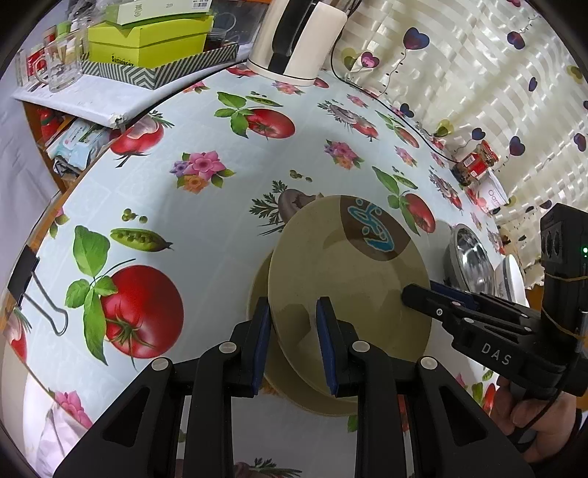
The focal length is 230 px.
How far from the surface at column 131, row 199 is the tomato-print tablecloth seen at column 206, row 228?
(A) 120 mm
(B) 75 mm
B
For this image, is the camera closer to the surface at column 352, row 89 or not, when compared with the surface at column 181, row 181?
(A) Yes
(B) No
B
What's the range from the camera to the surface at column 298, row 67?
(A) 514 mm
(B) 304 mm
B
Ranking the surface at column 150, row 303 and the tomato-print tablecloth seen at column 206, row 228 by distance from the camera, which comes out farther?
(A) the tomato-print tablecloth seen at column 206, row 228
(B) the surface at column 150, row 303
A
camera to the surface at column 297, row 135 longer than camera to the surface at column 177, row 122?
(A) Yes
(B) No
A
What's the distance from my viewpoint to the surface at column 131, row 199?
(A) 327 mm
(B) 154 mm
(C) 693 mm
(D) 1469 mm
B
